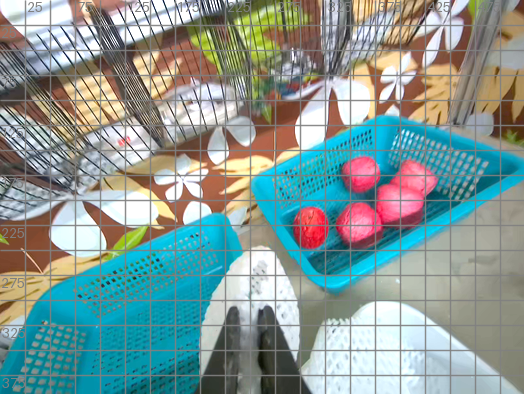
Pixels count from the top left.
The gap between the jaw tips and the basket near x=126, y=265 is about 379 millimetres.
